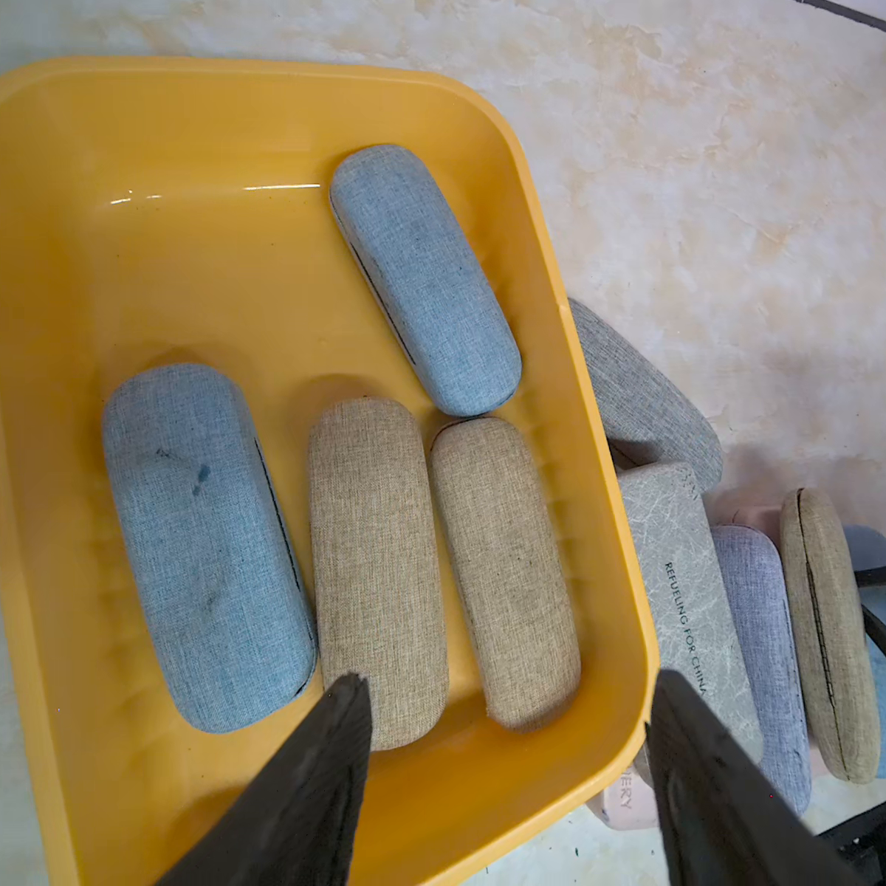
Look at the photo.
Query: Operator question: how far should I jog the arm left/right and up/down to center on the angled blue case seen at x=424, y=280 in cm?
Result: Left: 4.1 centimeters and up: 3.3 centimeters.
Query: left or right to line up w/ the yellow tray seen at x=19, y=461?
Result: Left.
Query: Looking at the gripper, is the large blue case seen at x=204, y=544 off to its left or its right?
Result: Left.
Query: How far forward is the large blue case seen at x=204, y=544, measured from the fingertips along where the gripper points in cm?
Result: 11.1 centimeters.
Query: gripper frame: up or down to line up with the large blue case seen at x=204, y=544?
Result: Down.
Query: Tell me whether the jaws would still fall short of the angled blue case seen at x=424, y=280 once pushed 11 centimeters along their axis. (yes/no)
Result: Yes.
